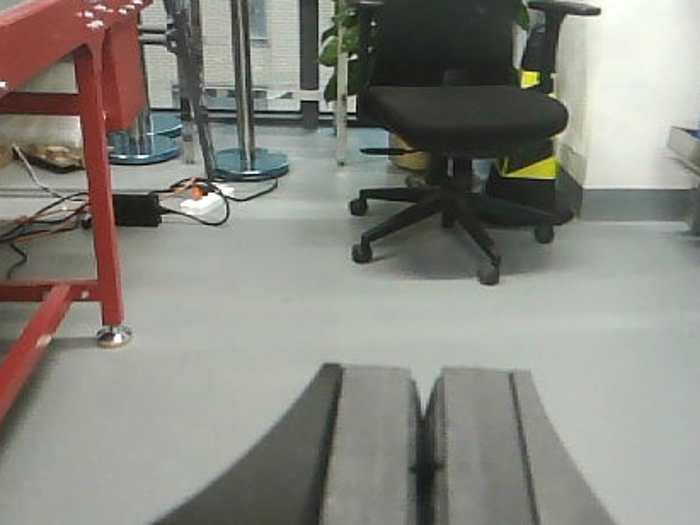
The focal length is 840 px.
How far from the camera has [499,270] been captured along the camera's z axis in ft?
7.765

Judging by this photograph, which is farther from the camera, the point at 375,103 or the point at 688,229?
the point at 688,229

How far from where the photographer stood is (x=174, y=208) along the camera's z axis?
8.926 ft

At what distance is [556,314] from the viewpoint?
211.6 centimetres

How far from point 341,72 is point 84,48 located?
57.00 inches

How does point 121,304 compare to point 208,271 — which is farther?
point 208,271

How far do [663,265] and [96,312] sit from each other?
1.567m

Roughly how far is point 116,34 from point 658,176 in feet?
5.608

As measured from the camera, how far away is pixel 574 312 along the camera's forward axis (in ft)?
6.978

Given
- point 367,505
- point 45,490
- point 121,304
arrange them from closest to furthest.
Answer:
point 367,505, point 45,490, point 121,304

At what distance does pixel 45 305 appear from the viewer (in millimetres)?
1817

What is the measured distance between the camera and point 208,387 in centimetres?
179.1

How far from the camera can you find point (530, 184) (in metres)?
2.723

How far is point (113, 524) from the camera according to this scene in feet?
4.645

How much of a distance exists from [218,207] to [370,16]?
88.6 centimetres

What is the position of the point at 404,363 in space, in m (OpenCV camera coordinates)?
(0.122, 0.227, 1.882)

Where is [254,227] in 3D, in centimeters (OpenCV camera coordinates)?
(-29.6, -11.0, 264.0)

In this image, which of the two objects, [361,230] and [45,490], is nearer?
[45,490]

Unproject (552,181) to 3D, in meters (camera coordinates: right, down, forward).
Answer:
(0.664, -0.266, 2.714)

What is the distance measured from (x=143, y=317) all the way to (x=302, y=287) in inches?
16.16

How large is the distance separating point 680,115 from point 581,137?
310mm

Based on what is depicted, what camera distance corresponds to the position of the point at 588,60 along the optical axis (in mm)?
2574

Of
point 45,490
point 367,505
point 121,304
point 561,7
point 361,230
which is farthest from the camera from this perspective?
point 361,230
